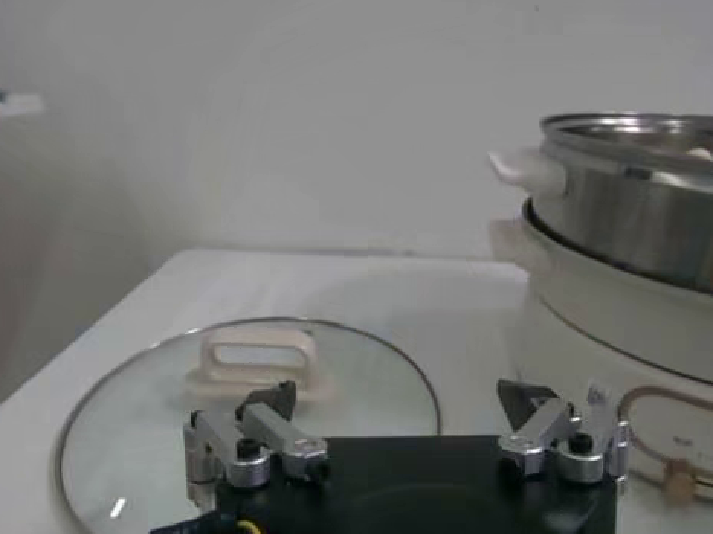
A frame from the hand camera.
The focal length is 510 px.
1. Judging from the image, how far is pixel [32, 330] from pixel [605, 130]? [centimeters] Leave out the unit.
89.1
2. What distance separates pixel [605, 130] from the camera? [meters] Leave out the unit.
0.454
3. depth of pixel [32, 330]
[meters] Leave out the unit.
0.845
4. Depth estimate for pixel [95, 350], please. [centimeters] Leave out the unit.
48.3
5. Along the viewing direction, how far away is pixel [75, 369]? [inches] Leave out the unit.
17.7
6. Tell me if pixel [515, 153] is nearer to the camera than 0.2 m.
No.
